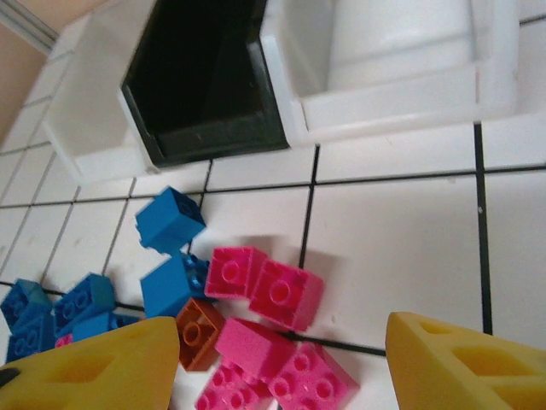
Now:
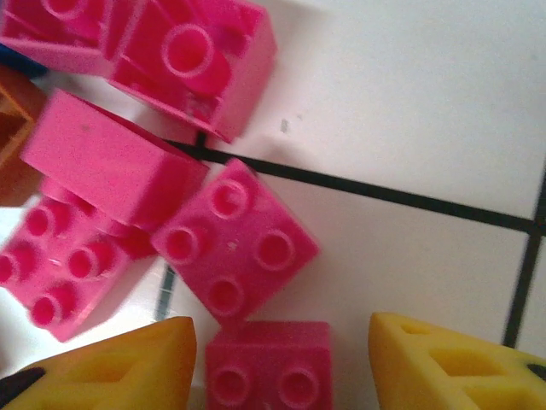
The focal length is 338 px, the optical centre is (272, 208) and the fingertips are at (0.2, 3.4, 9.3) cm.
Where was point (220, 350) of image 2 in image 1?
out of view
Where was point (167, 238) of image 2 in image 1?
[275, 386]
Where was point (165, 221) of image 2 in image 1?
[274, 377]
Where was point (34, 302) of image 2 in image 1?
out of view
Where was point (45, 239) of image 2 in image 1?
[220, 388]
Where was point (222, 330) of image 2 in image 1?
out of view
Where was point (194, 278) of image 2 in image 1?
[288, 406]
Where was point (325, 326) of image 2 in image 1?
out of view
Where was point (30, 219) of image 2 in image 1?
[214, 378]
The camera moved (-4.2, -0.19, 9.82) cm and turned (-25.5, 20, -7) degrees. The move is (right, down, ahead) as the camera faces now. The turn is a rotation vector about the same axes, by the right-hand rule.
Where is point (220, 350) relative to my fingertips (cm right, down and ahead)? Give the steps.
In image 1: out of view, so can't triangulate
Estimated depth ≈ 8.1 cm
Right of the camera = (x − centre x) × depth ÷ focal length = (220 − 272) × 8.1 ÷ 338 = -1.2 cm
Down from the camera = (y − centre y) × depth ÷ focal length = (350 − 208) × 8.1 ÷ 338 = 3.4 cm
From the fingertips = (right, down, depth) − fingertips = (-1.2, 3.4, 8.1) − (0.2, 3.4, 9.3) = (-1.4, 0.0, -1.2) cm
Would the fingertips close on that exact spot? yes
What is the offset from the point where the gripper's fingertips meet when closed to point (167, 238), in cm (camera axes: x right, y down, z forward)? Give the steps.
In image 1: (275, 386)
Lens distortion: small
Without the rotation = (275, 386) rotated by (25.5, -20, 7) degrees = (146, 218)
Disparity in x = 146 − 167 = -21 px
Pixels from centre = 146 − 272 = -126 px
Depth = (focal length × move right − pixels from centre × move ahead) ÷ disparity = (338 × (-4.2) − (-126) × 9.82) ÷ (-21) = (-1419.6 − (-1237.32)) ÷ (-21) = -182.28 ÷ (-21) = 8.7 cm
Right of the camera = (x − centre x) × depth ÷ focal length = (167 − 272) × 8.7 ÷ 338 = -2.7 cm
Down from the camera = (y − centre y) × depth ÷ focal length = (238 − 208) × 8.7 ÷ 338 = 0.8 cm
From the fingertips = (right, down, depth) − fingertips = (-2.7, 0.8, 8.7) − (0.2, 3.4, 9.3) = (-2.9, -2.6, -0.6) cm
Would the fingertips close on that exact spot? no
